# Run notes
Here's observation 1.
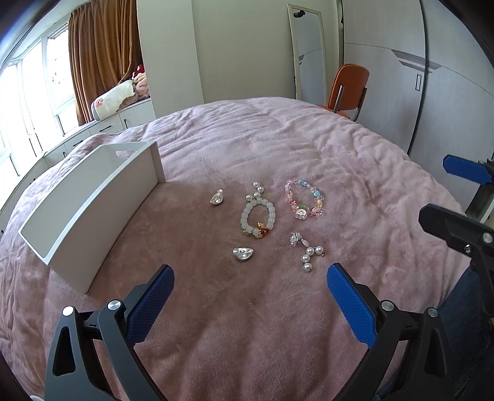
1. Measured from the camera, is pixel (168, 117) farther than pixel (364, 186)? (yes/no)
yes
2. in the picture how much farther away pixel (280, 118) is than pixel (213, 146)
~122 millimetres
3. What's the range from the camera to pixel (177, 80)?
~1029 millimetres
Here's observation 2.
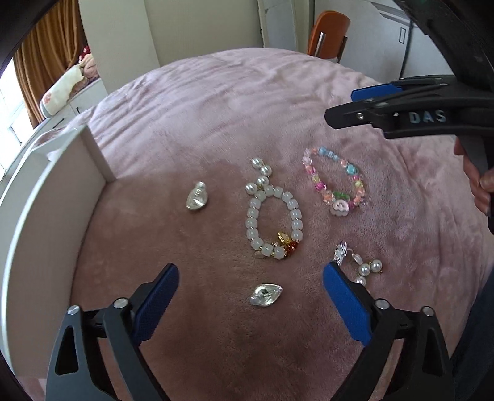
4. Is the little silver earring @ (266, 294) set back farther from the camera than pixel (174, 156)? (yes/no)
no
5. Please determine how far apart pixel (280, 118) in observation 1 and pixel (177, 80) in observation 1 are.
~981 millimetres
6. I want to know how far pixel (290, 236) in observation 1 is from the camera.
~265 millimetres
